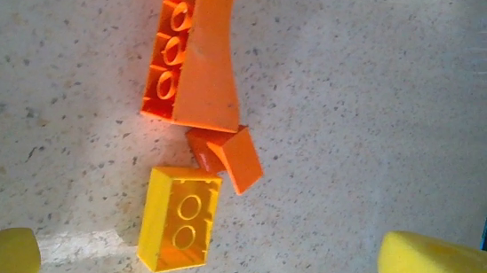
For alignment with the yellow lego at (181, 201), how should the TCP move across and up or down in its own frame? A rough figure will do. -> Left: 1 centimeter, down: 4 centimeters.
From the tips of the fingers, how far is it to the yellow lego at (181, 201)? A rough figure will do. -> About 8 centimeters.
